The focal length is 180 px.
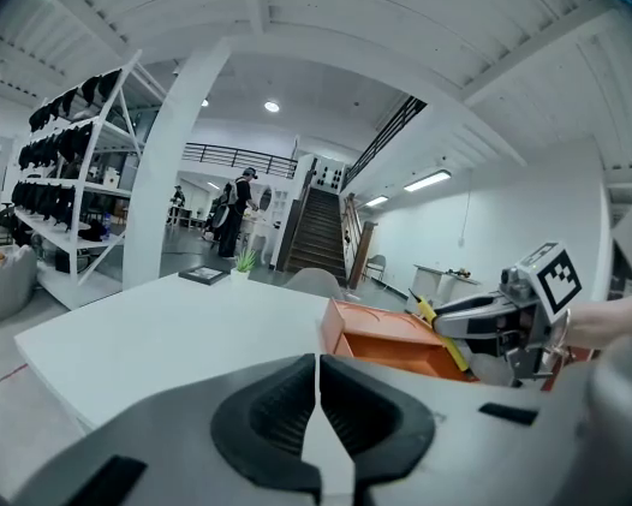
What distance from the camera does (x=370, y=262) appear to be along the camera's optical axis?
4614 millimetres

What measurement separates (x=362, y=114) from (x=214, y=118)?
5.819 metres

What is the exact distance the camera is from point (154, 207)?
116.8 cm

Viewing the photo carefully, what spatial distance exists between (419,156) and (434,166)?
0.367 metres

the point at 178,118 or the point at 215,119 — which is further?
the point at 215,119

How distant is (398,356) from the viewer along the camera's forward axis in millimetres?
325

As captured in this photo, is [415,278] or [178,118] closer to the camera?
[178,118]

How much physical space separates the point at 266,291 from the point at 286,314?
160 millimetres

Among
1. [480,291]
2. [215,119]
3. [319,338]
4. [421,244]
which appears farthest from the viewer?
[215,119]

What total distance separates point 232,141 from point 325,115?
3.717 meters

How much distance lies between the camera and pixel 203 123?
19.371 ft

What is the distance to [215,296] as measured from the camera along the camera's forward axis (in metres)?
0.442

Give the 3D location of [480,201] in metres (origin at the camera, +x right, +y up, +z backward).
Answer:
(2.493, 0.830, -2.184)

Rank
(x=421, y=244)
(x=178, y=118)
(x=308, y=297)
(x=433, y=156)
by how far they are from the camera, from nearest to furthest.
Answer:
1. (x=308, y=297)
2. (x=178, y=118)
3. (x=433, y=156)
4. (x=421, y=244)

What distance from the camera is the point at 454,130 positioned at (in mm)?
1830

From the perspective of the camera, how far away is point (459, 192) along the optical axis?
262.8cm

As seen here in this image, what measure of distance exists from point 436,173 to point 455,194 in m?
0.650

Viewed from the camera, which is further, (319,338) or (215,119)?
(215,119)

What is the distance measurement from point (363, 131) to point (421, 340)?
781.8 cm

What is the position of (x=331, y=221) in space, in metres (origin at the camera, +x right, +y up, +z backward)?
(0.451, 0.945, -5.427)

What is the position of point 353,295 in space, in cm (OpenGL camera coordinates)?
(64.8, -71.6, -300.3)

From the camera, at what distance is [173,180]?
4.188 feet

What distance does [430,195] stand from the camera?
11.241 feet
